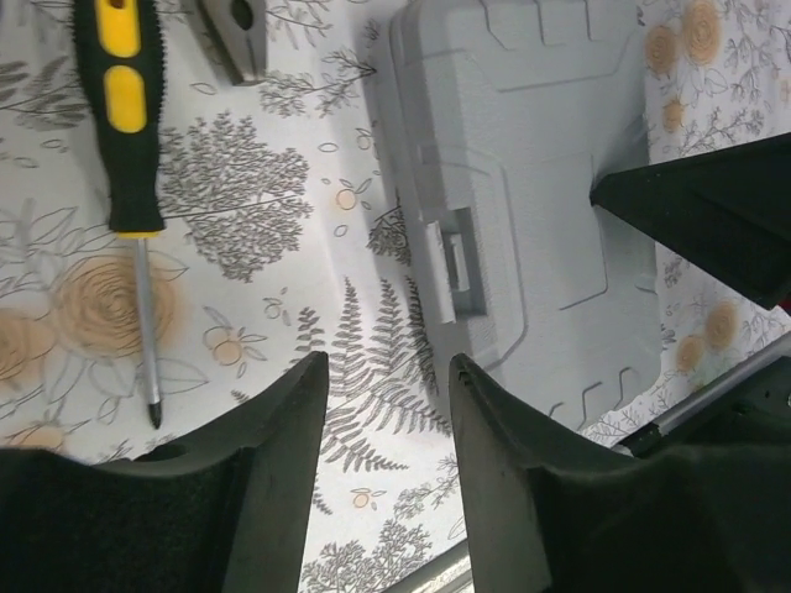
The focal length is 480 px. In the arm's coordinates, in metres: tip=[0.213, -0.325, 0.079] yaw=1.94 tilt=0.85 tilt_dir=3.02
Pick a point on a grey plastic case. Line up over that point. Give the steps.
Grey plastic case: at (512, 101)
Where the gripper would land: (314, 323)
Offset right in the image ≈ 0.063 m
Offset up in the image ≈ 0.088 m
Image right, in the arm's axes = (cos(yaw), sin(yaw)) = (cos(1.94), sin(1.94)) = (-0.361, 0.933)
Image up, in the arm's axes = (-sin(yaw), cos(yaw)) = (-0.933, -0.361)
Move = offset right × image right + offset up × image up = 0.063 × (-0.361, 0.933) + 0.088 × (-0.933, -0.361) = (-0.105, 0.027) m
Target = tip + move = (0.213, -0.325) + (-0.105, 0.027) = (0.108, -0.298) m
Distance to move = √((-0.105)² + 0.027²) = 0.108 m
Lined up to begin with (within 0.02 m)? 0.108 ≥ 0.02, so no
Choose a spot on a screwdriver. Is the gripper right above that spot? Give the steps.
Screwdriver: at (119, 50)
Where the gripper would land: (314, 323)
Offset right in the image ≈ -0.066 m
Offset up in the image ≈ 0.094 m
Image right, in the arm's axes = (cos(yaw), sin(yaw)) = (cos(1.94), sin(1.94)) = (-0.361, 0.933)
Image up, in the arm's axes = (-sin(yaw), cos(yaw)) = (-0.933, -0.361)
Move = offset right × image right + offset up × image up = -0.066 × (-0.361, 0.933) + 0.094 × (-0.933, -0.361) = (-0.064, -0.096) m
Target = tip + move = (0.213, -0.325) + (-0.064, -0.096) = (0.149, -0.421) m
Distance to move = √((-0.064)² + (-0.096)²) = 0.115 m
Lined up (within 0.02 m)? 0.115 ≥ 0.02, so no
